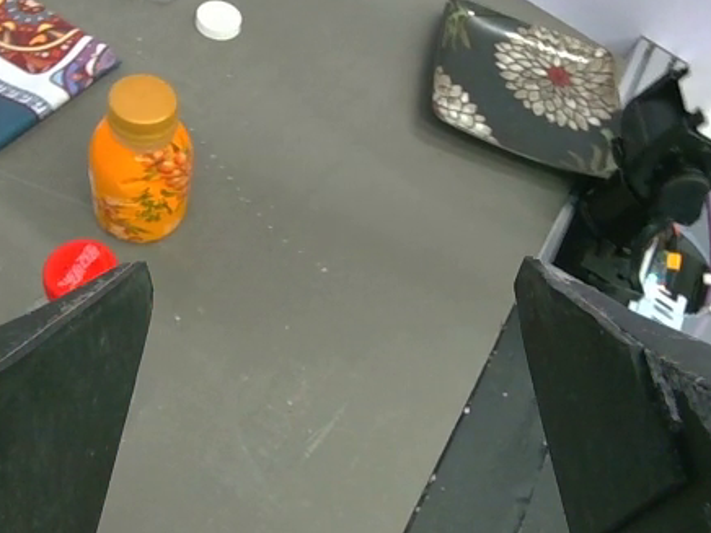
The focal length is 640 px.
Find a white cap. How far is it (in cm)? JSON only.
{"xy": [217, 18], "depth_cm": 57.8}
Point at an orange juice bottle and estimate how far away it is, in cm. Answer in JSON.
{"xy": [142, 154], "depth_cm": 37.4}
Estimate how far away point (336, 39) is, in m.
0.616
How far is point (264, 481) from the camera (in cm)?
37.8
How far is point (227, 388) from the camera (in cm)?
40.3
